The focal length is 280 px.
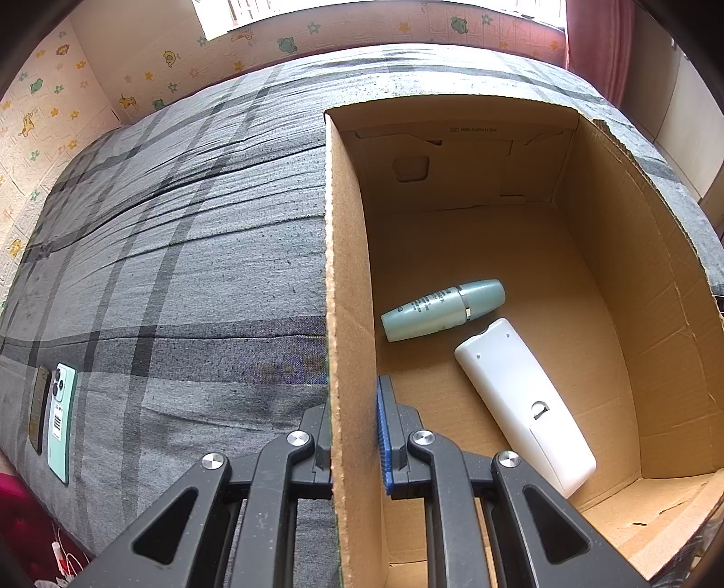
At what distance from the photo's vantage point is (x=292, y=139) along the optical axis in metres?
0.345

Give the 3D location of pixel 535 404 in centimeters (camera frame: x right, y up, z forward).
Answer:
(11.1, -5.7, 14.1)

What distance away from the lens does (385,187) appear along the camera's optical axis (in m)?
0.220

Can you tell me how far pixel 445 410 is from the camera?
0.552ft

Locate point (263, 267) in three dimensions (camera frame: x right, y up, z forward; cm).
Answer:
(-8.6, 4.1, 24.2)

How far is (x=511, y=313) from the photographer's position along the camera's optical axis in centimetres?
18.7

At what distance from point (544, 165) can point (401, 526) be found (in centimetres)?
31.6

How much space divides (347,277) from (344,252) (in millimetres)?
12

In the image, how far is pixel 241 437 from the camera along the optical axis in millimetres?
175

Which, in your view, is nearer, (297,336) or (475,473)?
(475,473)

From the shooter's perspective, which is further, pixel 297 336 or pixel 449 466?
pixel 297 336

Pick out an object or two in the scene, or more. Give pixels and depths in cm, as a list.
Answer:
- cardboard box (337, 281): 9.5 cm

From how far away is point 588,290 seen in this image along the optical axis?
0.182 meters

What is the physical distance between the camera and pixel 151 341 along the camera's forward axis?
0.727 ft

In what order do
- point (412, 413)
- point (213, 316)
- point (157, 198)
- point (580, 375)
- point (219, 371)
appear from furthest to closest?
point (157, 198) > point (213, 316) > point (219, 371) > point (580, 375) > point (412, 413)

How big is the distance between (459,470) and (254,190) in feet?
1.123

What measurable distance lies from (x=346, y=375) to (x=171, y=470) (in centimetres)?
20.3

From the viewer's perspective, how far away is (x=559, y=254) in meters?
0.201
